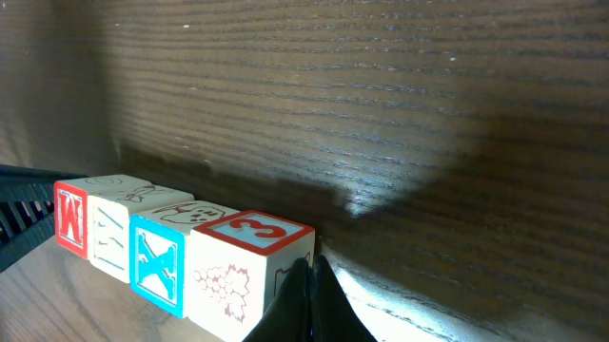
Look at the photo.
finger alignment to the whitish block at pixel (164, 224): 4.5 centimeters left / 1.3 centimeters up
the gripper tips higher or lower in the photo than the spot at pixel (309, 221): lower
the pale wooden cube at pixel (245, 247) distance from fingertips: 2.2 centimeters
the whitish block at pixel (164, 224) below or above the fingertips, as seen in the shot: above
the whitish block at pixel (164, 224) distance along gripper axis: 1.2 centimeters
